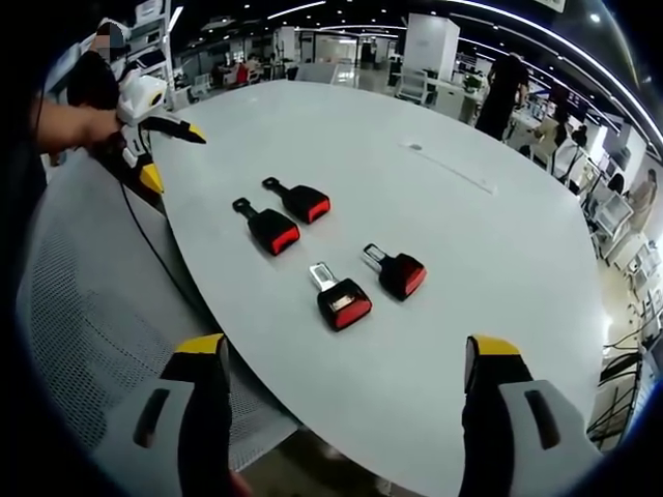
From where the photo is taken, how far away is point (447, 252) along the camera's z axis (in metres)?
0.32

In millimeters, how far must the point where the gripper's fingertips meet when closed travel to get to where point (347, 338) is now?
112

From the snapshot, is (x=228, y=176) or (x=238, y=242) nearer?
(x=238, y=242)

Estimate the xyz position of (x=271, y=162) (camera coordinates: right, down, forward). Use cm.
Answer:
(-15.9, -19.7, 46.9)

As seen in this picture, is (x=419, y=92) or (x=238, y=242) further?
(x=419, y=92)

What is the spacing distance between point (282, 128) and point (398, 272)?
1.934ft

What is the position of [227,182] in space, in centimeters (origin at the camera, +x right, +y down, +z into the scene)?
(-24.2, -13.7, 41.4)

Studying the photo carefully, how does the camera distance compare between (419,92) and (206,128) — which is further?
(419,92)

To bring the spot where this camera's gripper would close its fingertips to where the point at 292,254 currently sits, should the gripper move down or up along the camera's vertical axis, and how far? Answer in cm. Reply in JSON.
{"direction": "up", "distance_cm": 5.1}

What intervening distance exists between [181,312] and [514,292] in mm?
510

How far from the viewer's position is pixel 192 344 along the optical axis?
0.09 meters

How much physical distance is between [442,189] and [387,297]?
31.0 centimetres

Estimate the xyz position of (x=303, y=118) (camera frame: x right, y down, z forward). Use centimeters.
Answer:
(-13.1, -45.6, 68.0)

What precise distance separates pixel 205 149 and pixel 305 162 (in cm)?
35.3

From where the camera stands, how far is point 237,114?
751 millimetres

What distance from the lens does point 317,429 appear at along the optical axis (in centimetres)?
15.9

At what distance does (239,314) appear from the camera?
23.7 centimetres

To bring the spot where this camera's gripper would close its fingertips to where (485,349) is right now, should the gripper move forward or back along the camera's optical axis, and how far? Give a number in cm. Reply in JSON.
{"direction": "back", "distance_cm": 4.6}

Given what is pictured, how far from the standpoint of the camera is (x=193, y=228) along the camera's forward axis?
0.32 m

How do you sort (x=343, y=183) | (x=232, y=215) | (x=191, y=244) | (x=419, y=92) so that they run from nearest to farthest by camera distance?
(x=191, y=244), (x=232, y=215), (x=343, y=183), (x=419, y=92)

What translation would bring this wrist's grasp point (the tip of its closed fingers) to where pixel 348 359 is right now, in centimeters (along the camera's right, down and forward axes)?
(0.5, 6.0, 8.8)

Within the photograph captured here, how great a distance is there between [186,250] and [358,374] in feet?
1.02

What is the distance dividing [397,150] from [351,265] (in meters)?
0.41

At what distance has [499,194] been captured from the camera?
47.4cm

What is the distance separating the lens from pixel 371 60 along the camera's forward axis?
310.8 centimetres

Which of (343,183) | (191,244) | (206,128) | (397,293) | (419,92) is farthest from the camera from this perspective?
(419,92)

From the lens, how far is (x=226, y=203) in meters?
0.37
